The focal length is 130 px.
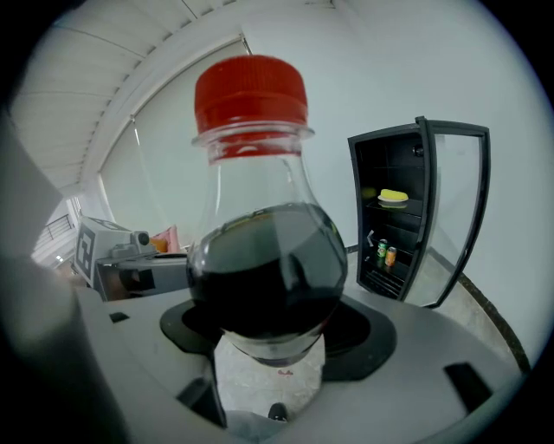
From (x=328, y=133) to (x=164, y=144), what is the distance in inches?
67.34

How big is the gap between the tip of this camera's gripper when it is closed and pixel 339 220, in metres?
1.180

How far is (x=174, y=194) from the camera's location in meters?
1.326

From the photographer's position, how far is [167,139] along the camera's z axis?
3.519ft

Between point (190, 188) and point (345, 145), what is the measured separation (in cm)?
158.0

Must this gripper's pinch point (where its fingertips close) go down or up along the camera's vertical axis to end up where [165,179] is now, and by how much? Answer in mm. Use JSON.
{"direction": "up", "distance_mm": 550}

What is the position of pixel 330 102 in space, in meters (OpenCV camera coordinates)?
(0.399, -0.890, 0.752)

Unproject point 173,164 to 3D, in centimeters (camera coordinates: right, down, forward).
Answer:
(-117.9, -63.6, 118.8)

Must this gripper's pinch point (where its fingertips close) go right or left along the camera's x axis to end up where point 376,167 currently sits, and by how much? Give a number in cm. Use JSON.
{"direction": "right", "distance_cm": 57.5}

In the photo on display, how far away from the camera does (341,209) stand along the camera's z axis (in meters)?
1.089

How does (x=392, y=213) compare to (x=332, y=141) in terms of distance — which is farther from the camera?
(x=332, y=141)

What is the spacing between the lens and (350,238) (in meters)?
1.196

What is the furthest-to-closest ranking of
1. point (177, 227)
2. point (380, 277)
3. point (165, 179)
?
point (177, 227), point (165, 179), point (380, 277)

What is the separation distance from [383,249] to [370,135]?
71.8 cm

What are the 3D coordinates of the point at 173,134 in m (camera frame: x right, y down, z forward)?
(-1.140, -0.938, 1.056)

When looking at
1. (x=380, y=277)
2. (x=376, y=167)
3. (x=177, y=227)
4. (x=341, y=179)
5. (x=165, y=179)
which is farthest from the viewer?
(x=177, y=227)

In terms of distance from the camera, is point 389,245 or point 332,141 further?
point 332,141

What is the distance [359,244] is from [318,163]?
67.2cm

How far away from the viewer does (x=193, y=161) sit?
117.7cm

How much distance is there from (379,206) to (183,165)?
1776 millimetres

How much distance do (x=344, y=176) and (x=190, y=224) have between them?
176.1 centimetres

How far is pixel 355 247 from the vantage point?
48.56 inches

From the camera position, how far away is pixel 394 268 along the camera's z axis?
2.162 ft

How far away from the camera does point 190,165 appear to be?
1.192 m

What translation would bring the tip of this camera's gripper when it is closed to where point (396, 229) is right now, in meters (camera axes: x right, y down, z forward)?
(0.830, 0.009, 0.618)

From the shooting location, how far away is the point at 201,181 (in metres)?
1.259

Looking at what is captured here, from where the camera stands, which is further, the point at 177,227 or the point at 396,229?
the point at 177,227
